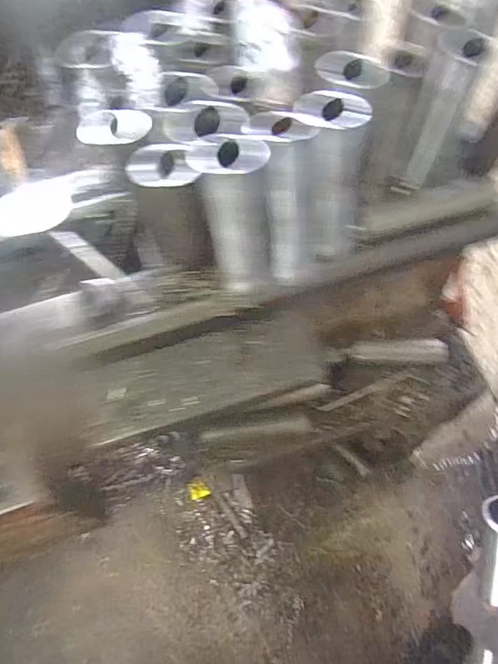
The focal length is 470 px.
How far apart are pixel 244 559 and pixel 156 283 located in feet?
2.955

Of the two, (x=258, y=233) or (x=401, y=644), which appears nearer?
(x=258, y=233)

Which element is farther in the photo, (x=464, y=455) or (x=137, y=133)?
(x=464, y=455)

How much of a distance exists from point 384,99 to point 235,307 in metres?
0.282

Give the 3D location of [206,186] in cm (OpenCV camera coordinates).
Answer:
(-4.0, -13.7, 44.1)

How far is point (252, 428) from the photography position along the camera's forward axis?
0.796 m

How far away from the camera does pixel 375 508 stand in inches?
49.10

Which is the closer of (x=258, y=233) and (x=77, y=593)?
(x=258, y=233)

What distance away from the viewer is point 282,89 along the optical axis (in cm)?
48.7

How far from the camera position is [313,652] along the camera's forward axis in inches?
43.54

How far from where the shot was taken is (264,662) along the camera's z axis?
1109mm

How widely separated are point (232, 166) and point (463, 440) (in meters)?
1.172

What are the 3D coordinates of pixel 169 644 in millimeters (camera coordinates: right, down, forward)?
(-196, 769, 1148)

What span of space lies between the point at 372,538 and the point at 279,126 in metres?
1.112

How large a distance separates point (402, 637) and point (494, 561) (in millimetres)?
967

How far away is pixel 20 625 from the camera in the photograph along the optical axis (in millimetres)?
1173

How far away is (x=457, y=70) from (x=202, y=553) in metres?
1.175

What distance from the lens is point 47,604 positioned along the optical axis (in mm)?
1196

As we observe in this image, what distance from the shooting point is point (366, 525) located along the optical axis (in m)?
1.232

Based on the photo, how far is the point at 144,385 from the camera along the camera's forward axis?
60.2 centimetres

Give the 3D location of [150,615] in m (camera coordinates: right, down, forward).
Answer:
(-0.249, 0.717, 1.181)

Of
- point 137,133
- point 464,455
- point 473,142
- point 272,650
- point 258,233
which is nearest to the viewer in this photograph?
point 137,133

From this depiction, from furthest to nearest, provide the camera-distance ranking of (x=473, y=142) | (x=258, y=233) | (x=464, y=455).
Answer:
(x=464, y=455) → (x=473, y=142) → (x=258, y=233)
